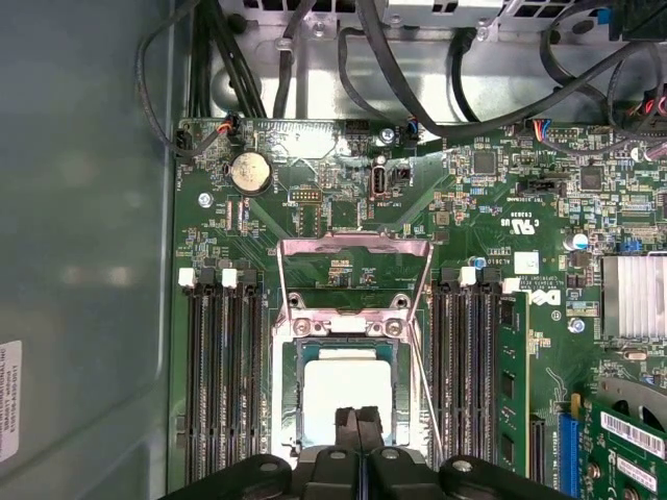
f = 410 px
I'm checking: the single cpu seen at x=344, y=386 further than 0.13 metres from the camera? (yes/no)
Yes
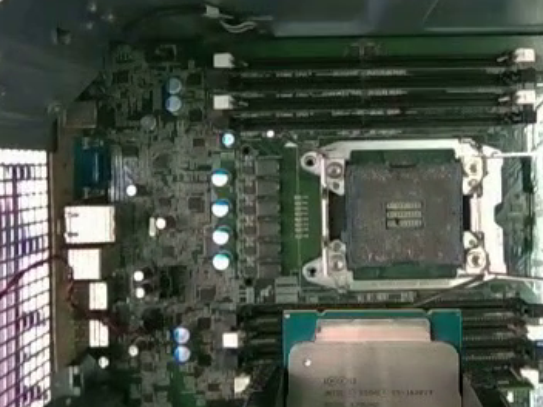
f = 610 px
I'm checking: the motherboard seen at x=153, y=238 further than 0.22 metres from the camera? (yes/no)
Yes
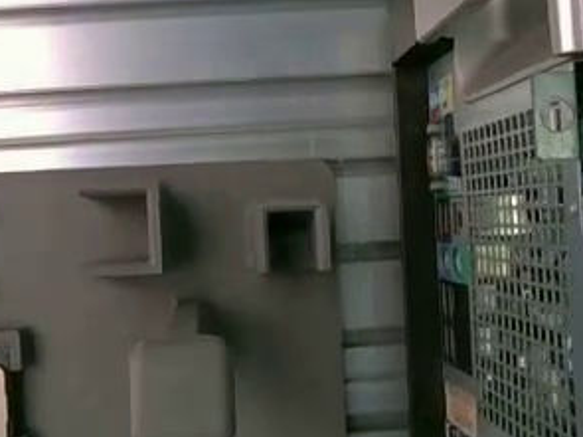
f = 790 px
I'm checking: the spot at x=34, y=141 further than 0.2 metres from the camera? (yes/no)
Yes
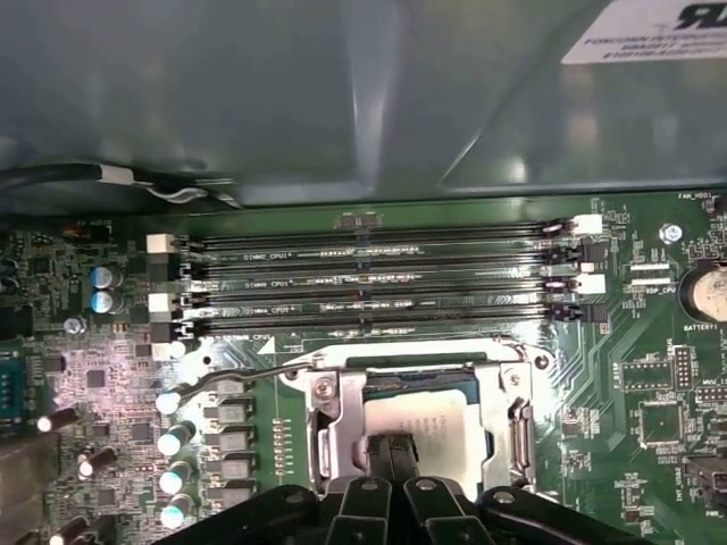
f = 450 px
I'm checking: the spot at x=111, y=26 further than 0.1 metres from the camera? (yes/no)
No
